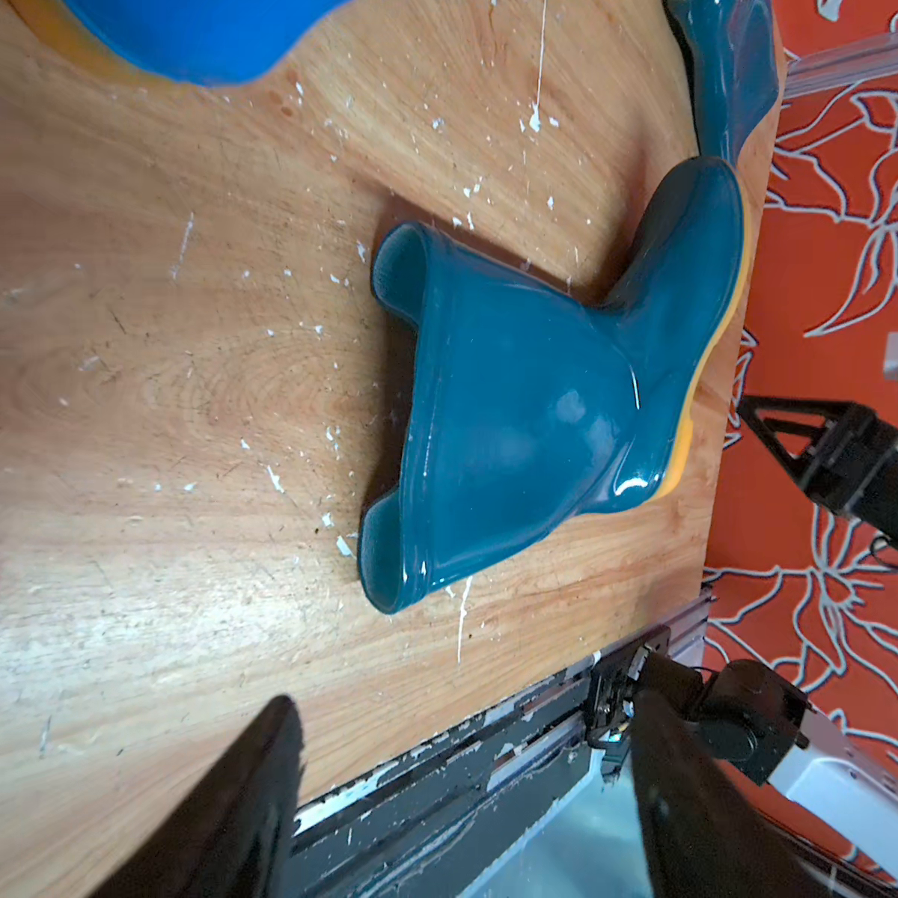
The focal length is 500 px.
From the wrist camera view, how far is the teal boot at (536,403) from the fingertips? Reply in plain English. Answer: About 17.5 centimetres straight-line.
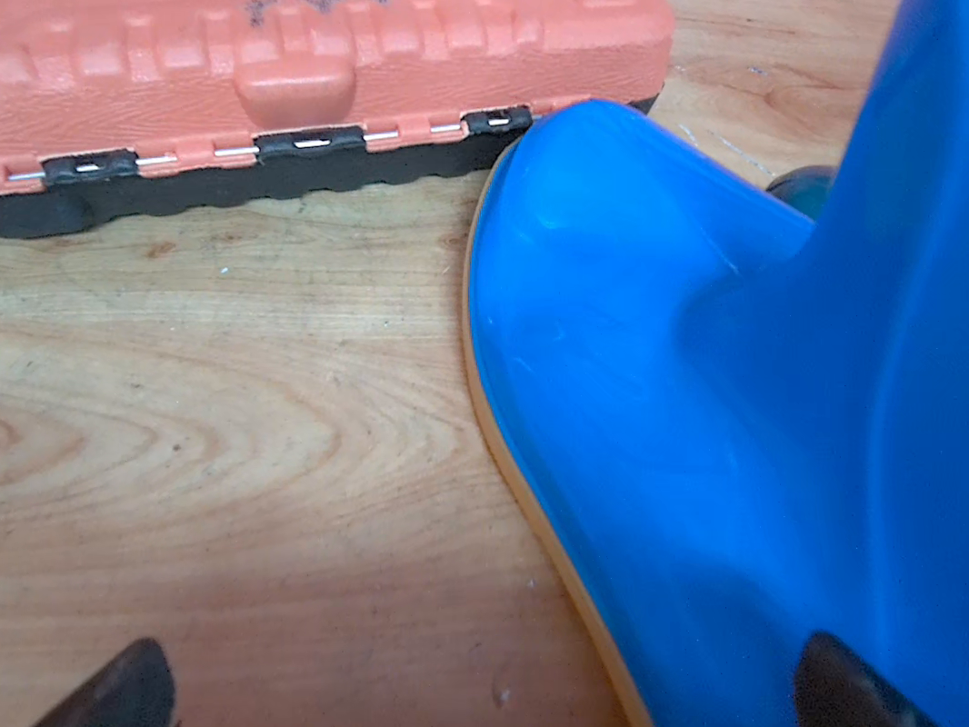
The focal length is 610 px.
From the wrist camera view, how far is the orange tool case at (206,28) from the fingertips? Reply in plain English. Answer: About 18.3 centimetres straight-line.
